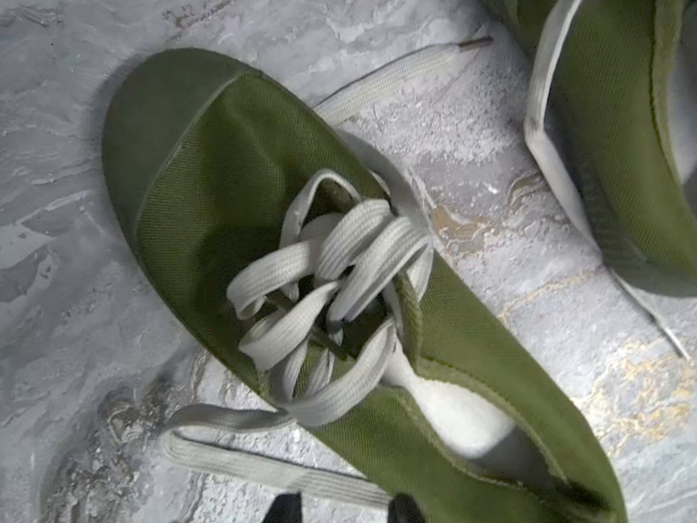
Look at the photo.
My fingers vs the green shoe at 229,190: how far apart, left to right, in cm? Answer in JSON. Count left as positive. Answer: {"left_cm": 5}
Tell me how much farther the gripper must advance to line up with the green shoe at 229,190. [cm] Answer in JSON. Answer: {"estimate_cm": 11}
